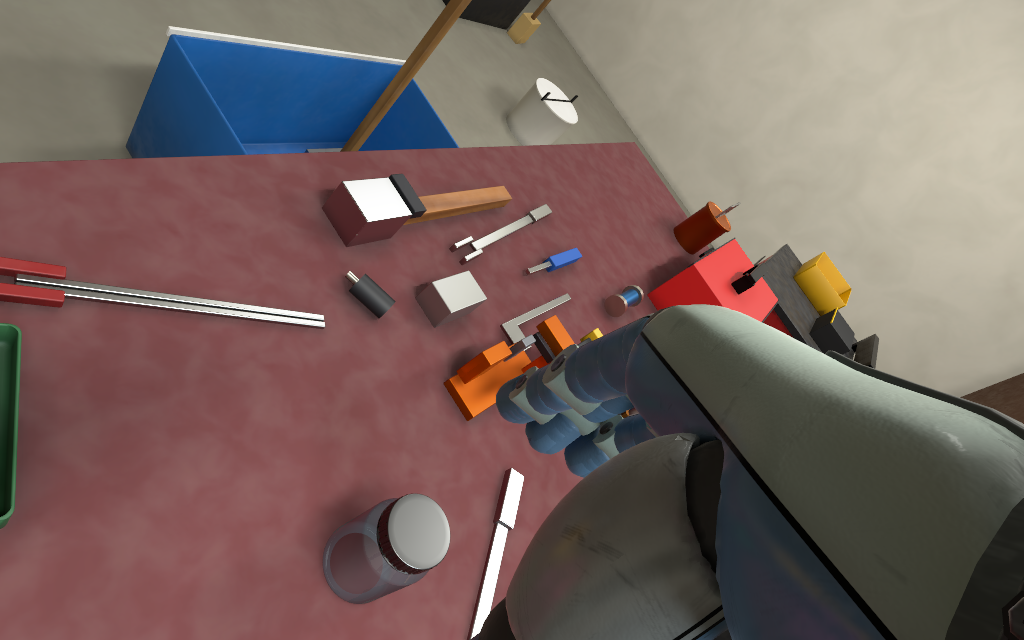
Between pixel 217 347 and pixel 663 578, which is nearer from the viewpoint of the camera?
pixel 663 578

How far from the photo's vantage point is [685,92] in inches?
183.47

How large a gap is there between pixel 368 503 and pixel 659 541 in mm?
714

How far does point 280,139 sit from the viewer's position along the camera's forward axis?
6.892 ft

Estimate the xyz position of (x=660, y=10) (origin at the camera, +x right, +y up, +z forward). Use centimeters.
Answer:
(114.9, 239.4, 460.6)

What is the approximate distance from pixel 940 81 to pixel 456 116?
315.7 centimetres

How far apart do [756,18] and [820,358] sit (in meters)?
5.023

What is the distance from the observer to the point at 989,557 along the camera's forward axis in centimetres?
4.3

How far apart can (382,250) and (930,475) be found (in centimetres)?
96.4

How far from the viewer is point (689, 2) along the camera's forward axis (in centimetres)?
448.3

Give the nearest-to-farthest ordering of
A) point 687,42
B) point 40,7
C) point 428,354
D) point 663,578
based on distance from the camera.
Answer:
1. point 663,578
2. point 428,354
3. point 40,7
4. point 687,42

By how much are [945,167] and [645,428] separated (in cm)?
480.2

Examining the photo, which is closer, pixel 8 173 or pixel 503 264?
pixel 8 173

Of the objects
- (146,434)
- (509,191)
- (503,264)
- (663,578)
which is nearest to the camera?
(663,578)

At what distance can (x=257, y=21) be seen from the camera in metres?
2.399

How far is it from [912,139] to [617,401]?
15.724 feet

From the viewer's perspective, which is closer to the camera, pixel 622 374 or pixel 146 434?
pixel 622 374

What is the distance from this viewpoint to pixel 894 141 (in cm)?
402.7

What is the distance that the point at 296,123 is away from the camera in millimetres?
2072

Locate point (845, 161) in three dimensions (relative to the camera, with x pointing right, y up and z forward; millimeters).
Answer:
(2356, 1120, 4207)

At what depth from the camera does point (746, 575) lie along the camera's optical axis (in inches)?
2.41

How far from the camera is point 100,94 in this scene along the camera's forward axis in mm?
1742

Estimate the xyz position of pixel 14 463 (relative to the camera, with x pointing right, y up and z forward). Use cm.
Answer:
(-41.3, -11.9, 49.5)
